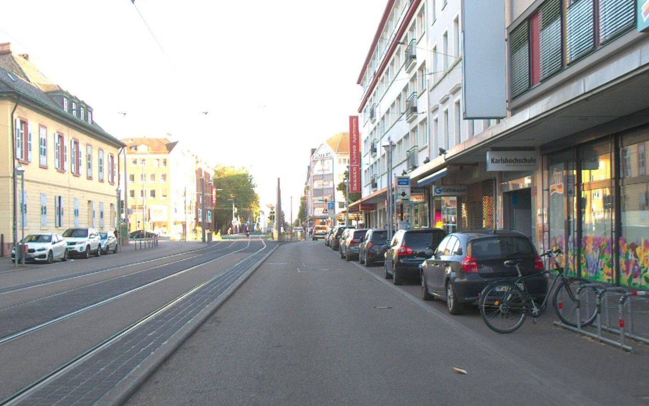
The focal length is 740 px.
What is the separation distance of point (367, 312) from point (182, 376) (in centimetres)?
641

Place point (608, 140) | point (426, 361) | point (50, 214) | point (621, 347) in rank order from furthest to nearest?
point (50, 214)
point (608, 140)
point (621, 347)
point (426, 361)

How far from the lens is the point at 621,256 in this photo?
50.2 ft

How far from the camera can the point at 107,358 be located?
8.34 m

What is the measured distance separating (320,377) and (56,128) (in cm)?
4697

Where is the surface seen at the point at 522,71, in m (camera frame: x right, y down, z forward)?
(5.75, -3.65, 21.65)

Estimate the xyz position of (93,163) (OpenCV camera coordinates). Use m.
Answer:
(-18.58, -3.01, 59.30)

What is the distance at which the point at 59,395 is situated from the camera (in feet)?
21.3

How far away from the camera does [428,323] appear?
12129 millimetres

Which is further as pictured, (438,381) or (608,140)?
(608,140)

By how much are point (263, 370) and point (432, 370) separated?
1859 mm

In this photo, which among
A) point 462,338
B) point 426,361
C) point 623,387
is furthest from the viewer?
point 462,338

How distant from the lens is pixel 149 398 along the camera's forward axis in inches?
261

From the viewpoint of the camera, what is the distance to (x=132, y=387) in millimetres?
6702

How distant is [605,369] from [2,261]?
3711cm

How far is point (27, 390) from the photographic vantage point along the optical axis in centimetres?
677

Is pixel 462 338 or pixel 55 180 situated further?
pixel 55 180

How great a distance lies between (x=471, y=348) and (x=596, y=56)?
9011 millimetres

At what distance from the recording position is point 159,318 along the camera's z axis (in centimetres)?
1210

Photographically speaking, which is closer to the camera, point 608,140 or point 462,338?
point 462,338

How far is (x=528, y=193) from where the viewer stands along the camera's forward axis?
2390 centimetres

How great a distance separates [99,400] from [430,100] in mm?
32598

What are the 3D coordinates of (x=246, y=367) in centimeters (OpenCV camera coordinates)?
(-87, 175, 815)
